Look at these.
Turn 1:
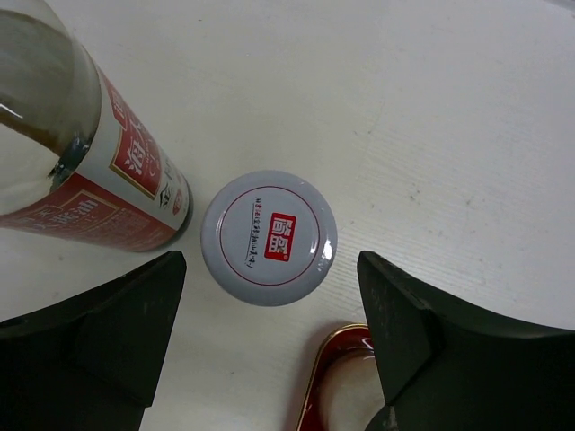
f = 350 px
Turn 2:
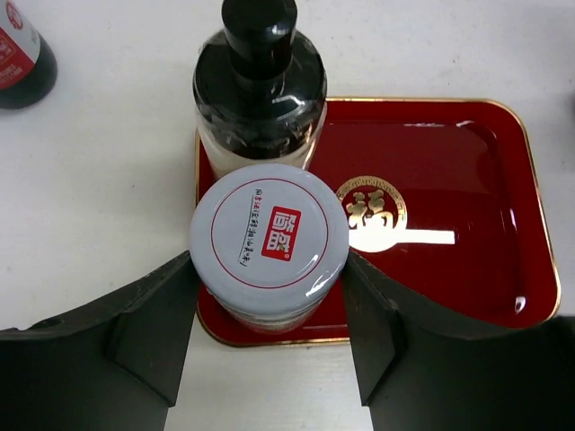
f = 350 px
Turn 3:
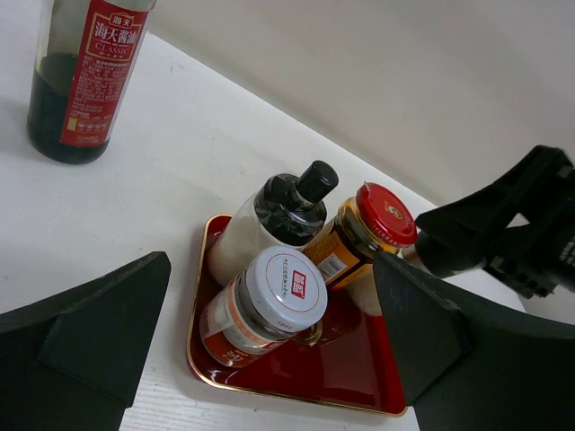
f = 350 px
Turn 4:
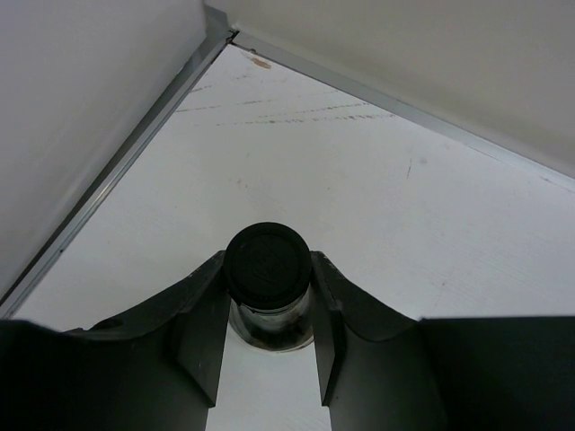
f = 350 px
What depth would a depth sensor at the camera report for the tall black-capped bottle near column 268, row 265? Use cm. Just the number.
12.3
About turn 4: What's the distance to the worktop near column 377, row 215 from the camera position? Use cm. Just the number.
39.1
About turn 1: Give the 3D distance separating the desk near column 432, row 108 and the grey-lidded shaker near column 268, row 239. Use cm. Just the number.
19.9
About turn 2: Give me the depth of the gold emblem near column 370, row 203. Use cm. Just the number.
25.4
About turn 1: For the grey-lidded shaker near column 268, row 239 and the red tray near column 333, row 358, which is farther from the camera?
red tray
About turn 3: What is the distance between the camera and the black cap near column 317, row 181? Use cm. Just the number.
25.1
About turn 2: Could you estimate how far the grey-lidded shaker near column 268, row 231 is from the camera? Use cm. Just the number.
13.5
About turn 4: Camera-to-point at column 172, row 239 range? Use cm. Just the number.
38.5
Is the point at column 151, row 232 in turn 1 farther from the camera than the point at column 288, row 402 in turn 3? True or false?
False
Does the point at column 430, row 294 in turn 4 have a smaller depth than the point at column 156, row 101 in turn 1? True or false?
False
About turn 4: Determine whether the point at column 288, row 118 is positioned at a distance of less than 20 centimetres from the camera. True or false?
False
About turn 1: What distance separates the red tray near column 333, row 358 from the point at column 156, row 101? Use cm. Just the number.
22.3
